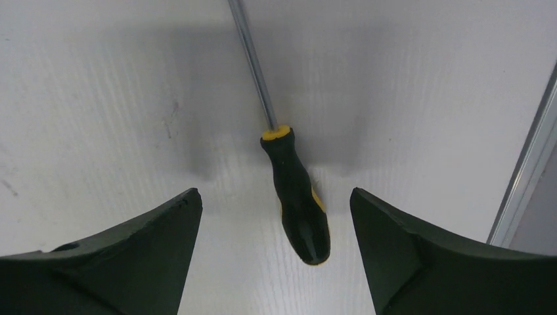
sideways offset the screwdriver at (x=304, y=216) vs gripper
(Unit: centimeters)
right: 1.6 centimeters

